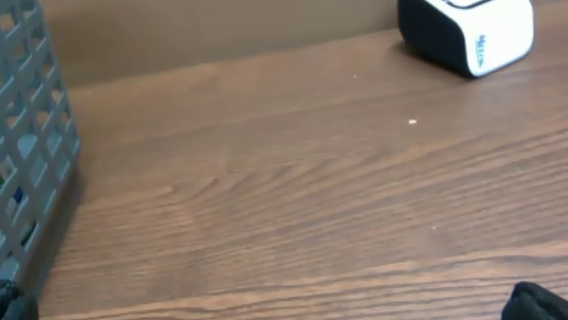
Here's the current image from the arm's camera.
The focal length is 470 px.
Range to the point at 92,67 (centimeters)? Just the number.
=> 61.3
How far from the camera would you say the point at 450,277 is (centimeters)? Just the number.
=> 28.7
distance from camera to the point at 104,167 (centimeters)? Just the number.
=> 43.9
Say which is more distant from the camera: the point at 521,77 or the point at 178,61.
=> point at 178,61
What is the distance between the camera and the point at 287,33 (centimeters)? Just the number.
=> 60.5
